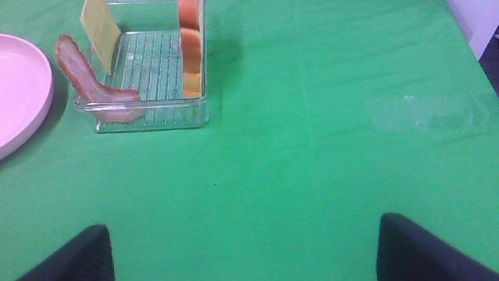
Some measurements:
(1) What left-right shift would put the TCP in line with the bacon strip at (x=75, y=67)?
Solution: left by 6.2 in
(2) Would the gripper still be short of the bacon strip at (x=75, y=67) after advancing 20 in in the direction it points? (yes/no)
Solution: no
